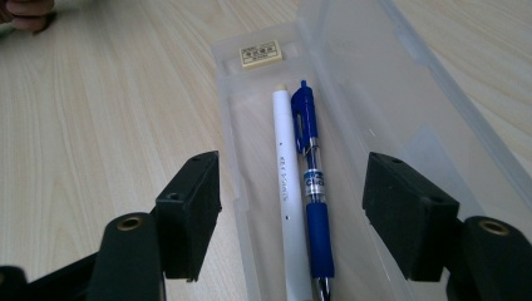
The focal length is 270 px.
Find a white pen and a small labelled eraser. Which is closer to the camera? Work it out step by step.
White pen: at (294, 241), depth ≈ 14.6 cm
Small labelled eraser: at (261, 54), depth ≈ 21.8 cm
Compare the depths: 14.6 < 21.8
Closer: white pen
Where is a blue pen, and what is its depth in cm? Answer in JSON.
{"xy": [321, 264], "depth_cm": 13.8}
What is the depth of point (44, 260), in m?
0.176
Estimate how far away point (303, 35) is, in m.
0.214
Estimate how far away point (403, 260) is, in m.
0.076
